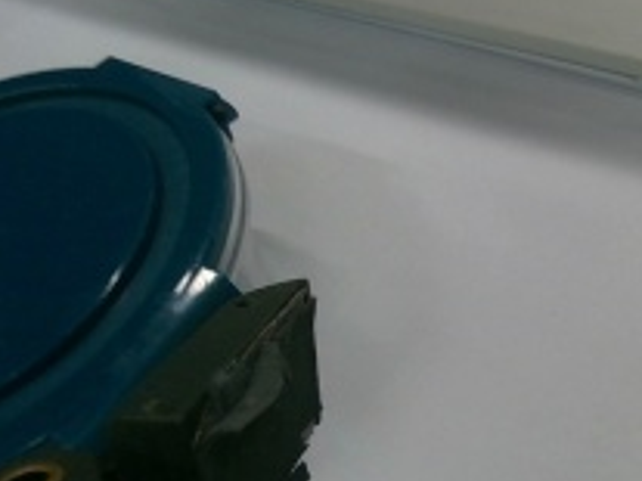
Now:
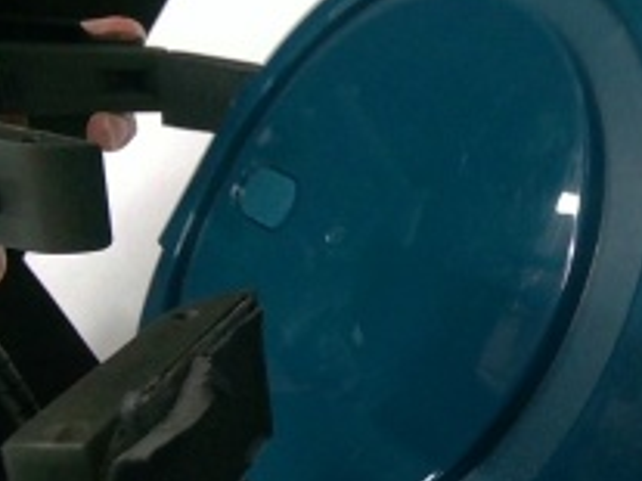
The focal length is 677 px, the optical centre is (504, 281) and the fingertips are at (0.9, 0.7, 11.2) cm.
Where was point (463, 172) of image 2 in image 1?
[63, 224]
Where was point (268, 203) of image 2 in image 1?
out of view
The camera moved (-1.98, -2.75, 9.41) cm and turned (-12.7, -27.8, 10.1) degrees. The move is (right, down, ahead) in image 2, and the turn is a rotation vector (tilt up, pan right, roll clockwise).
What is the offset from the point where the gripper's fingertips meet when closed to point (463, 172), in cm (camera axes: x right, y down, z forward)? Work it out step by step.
In image 1: (63, 224)
Lens distortion: too large to triangulate
Depth by eye ≈ 11.2 cm
Right of the camera = (x - centre x) × depth / focal length = (463 - 504) × 11.2 / 677 = -0.7 cm
Down from the camera = (y - centre y) × depth / focal length = (172 - 281) × 11.2 / 677 = -1.8 cm
From the fingertips = (right, down, depth) - fingertips = (-0.7, -1.8, 11.2) - (0.9, 0.7, 11.2) = (-1.6, -2.5, 0.0) cm
Between the fingers? no
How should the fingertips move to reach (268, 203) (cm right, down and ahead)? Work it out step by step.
In image 1: out of view, so can't triangulate
Depth by eye ≈ 14.4 cm
Right of the camera = (x - centre x) × depth / focal length = (268 - 504) × 14.4 / 677 = -5.0 cm
Down from the camera = (y - centre y) × depth / focal length = (203 - 281) × 14.4 / 677 = -1.7 cm
From the fingertips = (right, down, depth) - fingertips = (-5.0, -1.7, 14.4) - (0.9, 0.7, 11.2) = (-5.9, -2.4, 3.2) cm
Between the fingers? no
